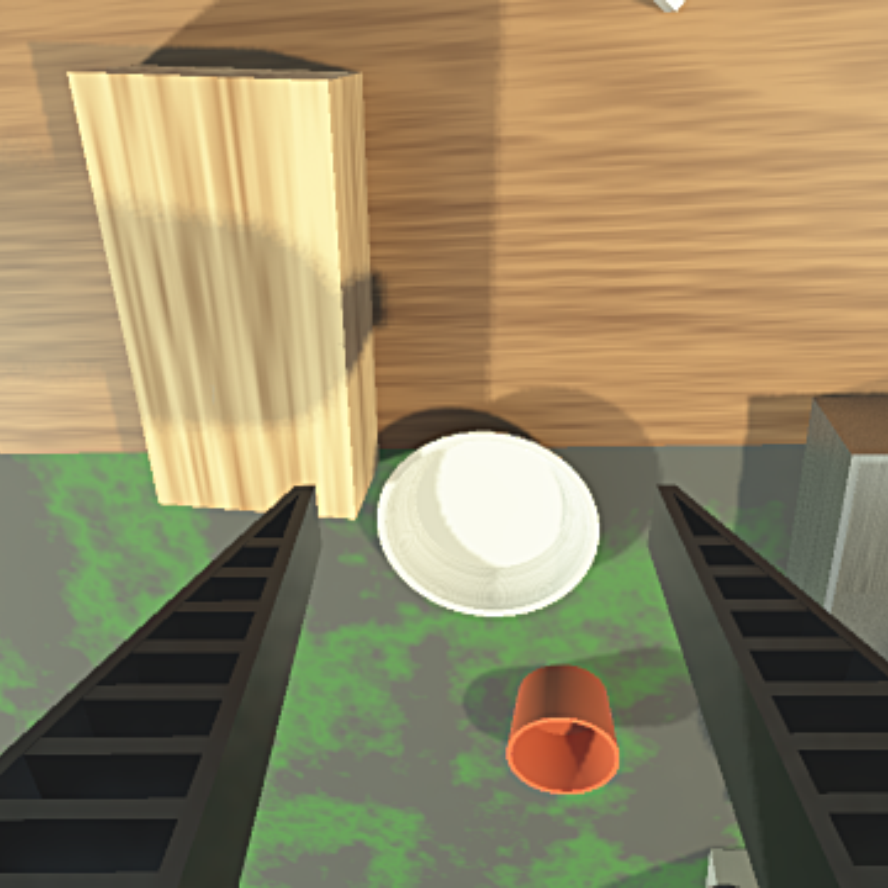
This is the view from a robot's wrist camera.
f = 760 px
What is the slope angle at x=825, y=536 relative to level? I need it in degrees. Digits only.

89

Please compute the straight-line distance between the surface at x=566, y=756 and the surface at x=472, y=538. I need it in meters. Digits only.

0.104

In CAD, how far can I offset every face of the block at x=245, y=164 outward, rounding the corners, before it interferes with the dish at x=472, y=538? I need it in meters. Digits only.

0.005

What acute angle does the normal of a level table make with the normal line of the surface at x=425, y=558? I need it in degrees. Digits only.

59

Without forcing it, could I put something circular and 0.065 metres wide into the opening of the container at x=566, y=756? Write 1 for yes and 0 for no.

0

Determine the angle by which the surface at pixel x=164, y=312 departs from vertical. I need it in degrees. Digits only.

90

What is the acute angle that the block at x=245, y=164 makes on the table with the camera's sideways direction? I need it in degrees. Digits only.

90

